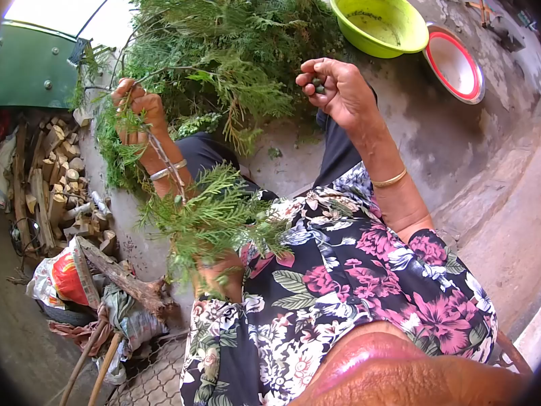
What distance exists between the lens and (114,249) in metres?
1.078

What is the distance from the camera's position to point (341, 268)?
216 mm

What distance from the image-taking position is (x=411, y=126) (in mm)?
737

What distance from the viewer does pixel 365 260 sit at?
21.6 centimetres

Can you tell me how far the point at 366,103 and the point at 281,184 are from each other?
65.9cm

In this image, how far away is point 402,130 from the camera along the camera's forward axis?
2.441 ft

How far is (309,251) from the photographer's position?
0.848ft

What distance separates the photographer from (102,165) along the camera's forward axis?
3.424ft

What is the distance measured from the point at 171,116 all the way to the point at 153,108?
67.0 centimetres

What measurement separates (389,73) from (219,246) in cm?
99.3

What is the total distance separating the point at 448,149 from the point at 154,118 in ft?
3.670

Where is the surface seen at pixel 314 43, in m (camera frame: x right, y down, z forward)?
(0.192, -0.679, 0.682)

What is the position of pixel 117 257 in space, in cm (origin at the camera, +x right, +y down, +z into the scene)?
(-103.8, 38.4, 110.1)

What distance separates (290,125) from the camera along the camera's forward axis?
824mm

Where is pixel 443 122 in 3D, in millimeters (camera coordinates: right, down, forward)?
(833, -373, 683)

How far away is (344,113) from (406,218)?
0.186 metres

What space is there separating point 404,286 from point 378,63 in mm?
955

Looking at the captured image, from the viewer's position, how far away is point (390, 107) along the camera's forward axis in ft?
2.427
